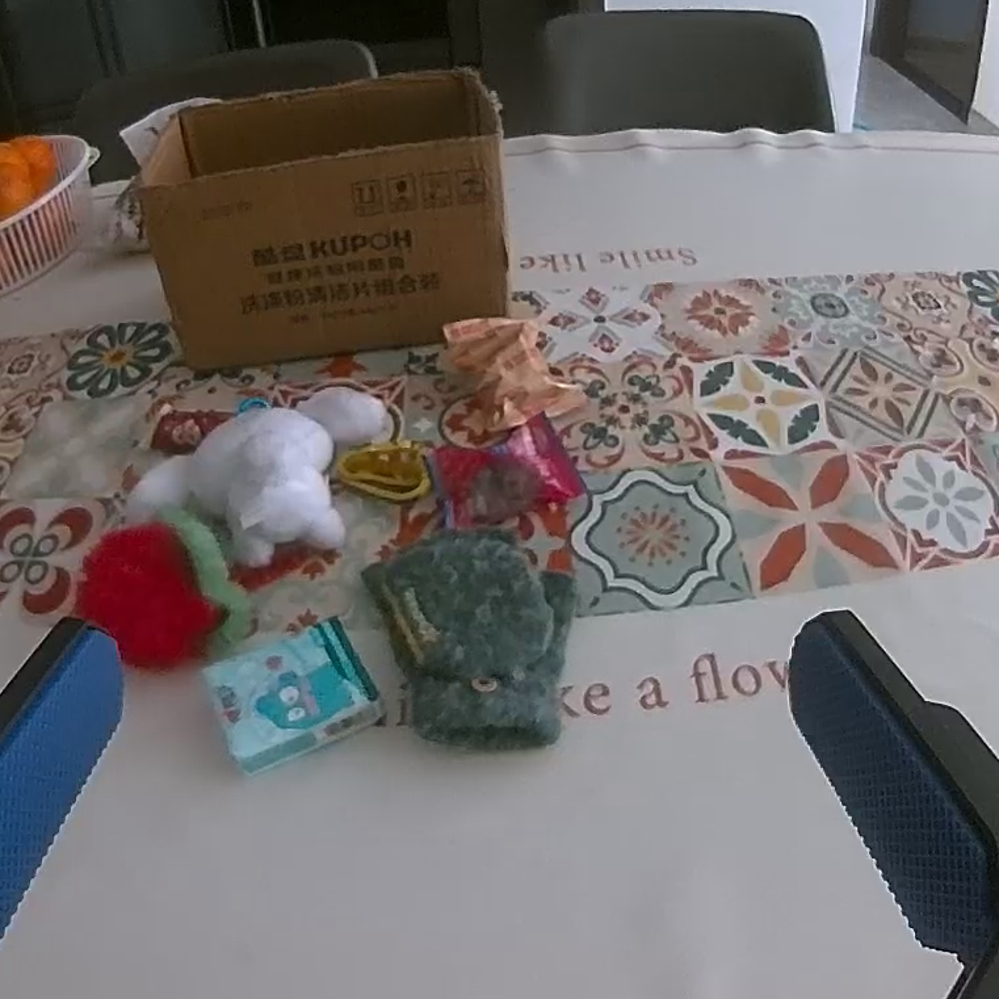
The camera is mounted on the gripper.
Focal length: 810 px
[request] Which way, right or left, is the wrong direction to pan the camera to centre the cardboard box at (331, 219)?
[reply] Right.
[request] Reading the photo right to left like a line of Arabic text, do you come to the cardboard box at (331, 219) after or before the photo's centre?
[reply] After.
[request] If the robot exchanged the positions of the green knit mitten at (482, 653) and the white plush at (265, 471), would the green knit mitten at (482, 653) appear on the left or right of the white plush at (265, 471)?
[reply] Left.
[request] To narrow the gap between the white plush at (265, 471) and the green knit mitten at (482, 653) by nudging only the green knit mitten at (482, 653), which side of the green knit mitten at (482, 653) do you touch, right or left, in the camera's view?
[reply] Right.
